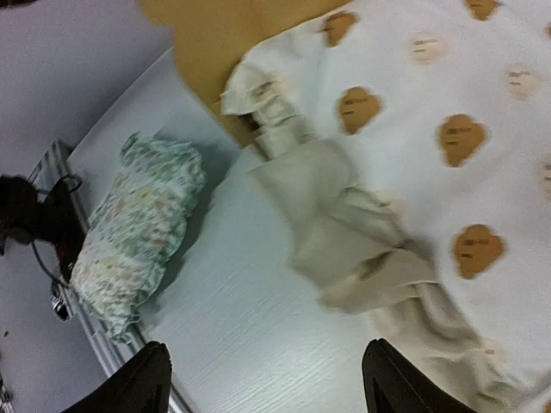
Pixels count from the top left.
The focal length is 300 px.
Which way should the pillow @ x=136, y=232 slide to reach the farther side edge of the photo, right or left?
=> right
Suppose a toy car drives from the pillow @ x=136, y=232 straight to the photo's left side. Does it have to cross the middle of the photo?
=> no
